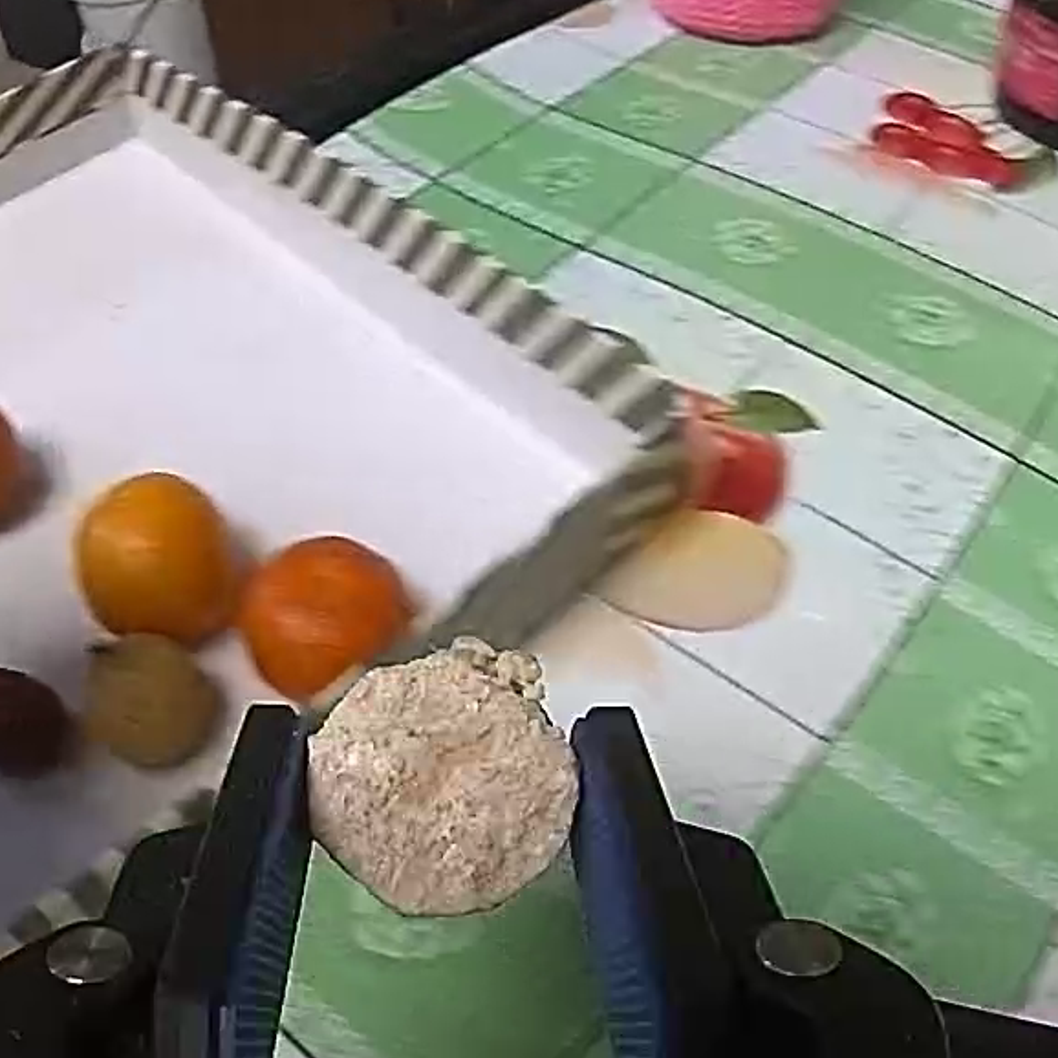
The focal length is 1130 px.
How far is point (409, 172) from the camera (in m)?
0.35
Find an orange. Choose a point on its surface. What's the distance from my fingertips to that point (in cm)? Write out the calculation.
Where the fingertips would meet: pixel (441, 759), depth: about 12.9 cm
Orange: pixel (152, 540), depth: about 20.9 cm
Forward = object depth - fingertip depth = 20.9 - 12.9 = 8.0 cm
Right of the fingertips: about -5.4 cm
Down from the fingertips: about -1.9 cm
Straight-line distance = sqrt(forward^2 + right^2 + down^2) = sqrt(8.0^2 + (-5.4)^2 + (-1.9)^2) = 9.8 cm
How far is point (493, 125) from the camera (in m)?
0.37
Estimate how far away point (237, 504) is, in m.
0.25
